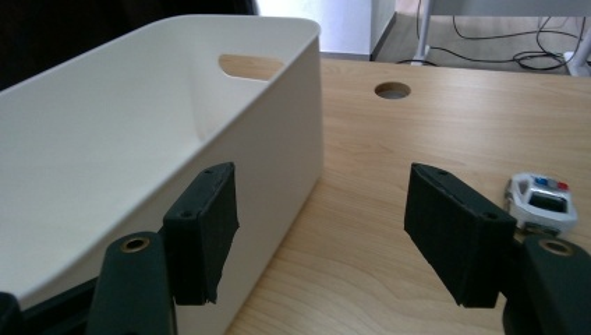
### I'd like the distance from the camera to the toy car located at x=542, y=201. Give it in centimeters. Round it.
Approx. 23cm

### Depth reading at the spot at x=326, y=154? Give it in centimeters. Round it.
Approx. 34cm

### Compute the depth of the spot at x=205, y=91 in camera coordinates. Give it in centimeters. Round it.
Approx. 34cm

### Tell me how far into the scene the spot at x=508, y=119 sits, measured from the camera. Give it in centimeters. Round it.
Approx. 35cm

